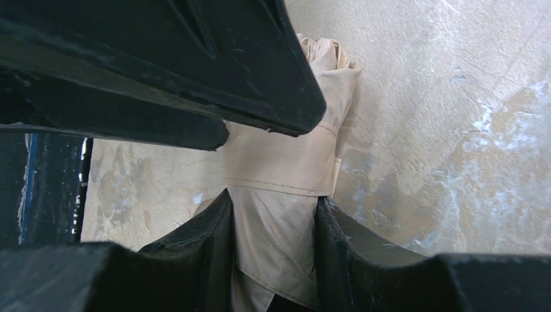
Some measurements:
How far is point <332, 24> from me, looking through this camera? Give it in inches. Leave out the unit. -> 5.9
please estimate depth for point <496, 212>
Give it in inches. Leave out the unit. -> 4.9
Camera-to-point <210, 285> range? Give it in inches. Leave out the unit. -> 2.8
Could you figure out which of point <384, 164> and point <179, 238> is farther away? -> point <384, 164>
